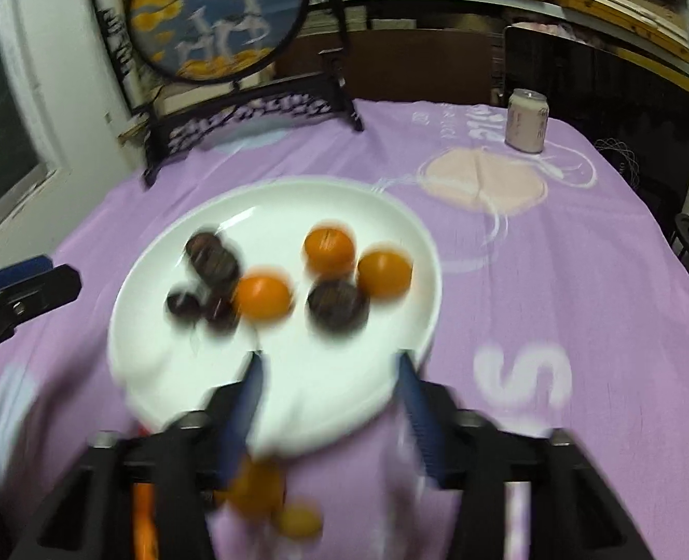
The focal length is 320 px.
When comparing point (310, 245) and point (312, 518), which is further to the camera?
point (310, 245)

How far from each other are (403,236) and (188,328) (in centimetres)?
18.4

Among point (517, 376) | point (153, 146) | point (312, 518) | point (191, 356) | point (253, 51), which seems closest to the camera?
point (312, 518)

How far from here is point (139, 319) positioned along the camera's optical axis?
0.221m

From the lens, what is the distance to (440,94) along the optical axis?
962mm

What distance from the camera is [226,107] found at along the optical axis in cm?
46.6

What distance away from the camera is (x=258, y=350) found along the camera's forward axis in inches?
8.26

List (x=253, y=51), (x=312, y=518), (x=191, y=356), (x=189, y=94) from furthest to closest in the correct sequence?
1. (x=189, y=94)
2. (x=253, y=51)
3. (x=191, y=356)
4. (x=312, y=518)

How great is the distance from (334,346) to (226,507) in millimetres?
125

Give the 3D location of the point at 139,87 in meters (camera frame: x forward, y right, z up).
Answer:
(1.077, -0.968, 0.916)

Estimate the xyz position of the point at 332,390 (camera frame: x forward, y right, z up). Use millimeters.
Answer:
(184, -7, -67)

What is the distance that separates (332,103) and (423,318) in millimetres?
478

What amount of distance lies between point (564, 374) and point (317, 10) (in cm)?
129.5

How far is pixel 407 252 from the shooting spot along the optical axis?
0.240 metres

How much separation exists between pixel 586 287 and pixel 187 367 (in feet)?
1.062

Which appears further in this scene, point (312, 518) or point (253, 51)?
point (253, 51)

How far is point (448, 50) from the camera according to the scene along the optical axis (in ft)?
2.777

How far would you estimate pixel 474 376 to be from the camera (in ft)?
0.610

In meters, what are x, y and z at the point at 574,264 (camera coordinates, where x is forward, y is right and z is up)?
(0.233, 0.208, 0.013)

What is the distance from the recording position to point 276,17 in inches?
14.56

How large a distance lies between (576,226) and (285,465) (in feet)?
1.108

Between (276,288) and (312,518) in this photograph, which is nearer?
(312,518)

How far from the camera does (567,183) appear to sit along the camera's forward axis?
0.320 metres
